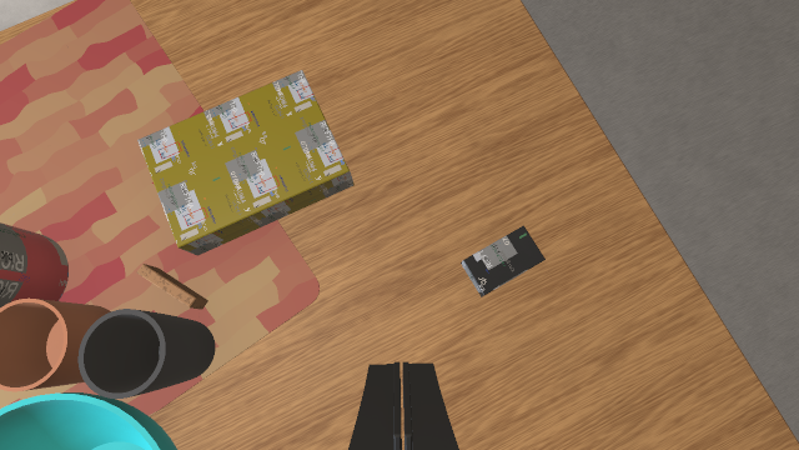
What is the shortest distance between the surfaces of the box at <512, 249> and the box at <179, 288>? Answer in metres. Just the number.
0.208

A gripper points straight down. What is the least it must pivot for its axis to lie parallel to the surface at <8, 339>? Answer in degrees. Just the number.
0

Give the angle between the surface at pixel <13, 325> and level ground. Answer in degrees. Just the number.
90

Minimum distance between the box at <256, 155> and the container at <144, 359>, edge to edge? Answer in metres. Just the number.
0.050

